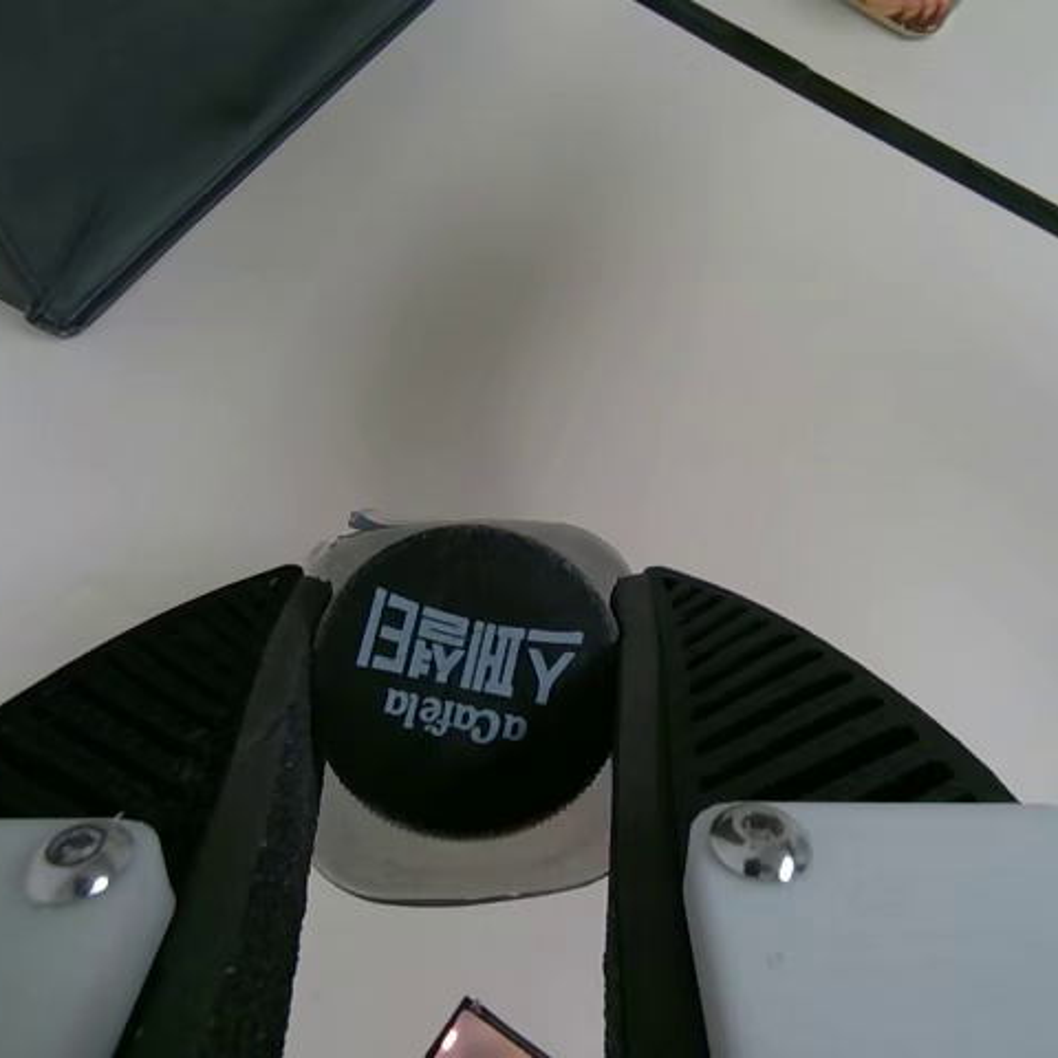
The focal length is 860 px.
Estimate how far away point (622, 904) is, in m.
0.07
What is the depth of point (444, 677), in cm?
10.6
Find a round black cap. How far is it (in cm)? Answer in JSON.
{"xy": [466, 644], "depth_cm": 10.7}
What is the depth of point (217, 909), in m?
0.07
